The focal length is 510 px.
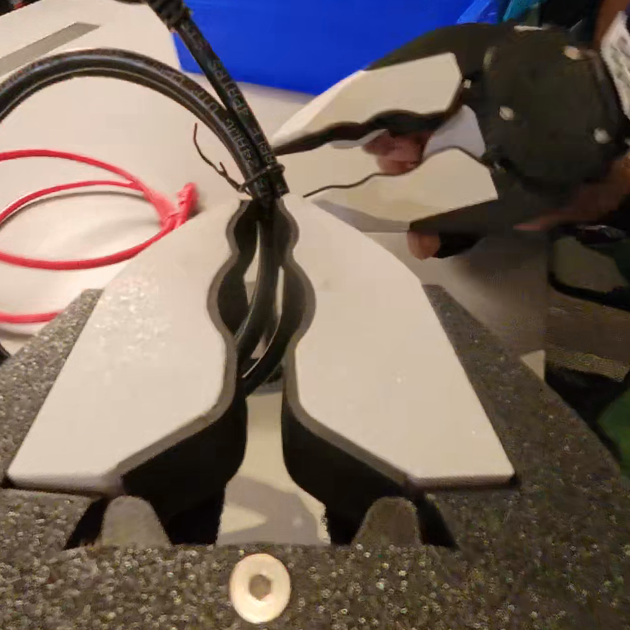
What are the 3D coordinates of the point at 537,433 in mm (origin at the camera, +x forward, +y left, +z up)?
(76, -29, -15)

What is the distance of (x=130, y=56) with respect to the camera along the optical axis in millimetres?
120

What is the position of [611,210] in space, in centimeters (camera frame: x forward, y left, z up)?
(30.1, -16.5, 6.3)

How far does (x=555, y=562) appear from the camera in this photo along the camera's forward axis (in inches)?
2.48

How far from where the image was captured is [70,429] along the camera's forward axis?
0.225 feet

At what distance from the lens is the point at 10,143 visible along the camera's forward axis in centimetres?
40.7

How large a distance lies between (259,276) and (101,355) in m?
0.070

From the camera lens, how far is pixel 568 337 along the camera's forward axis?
1397 millimetres

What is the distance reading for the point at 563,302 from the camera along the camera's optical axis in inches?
59.07

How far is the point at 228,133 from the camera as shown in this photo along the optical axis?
0.128 metres

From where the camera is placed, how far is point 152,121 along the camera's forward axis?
436 millimetres

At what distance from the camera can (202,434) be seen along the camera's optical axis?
0.230 feet

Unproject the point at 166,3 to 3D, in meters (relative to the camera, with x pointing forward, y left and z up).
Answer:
(0.112, 0.037, 0.077)
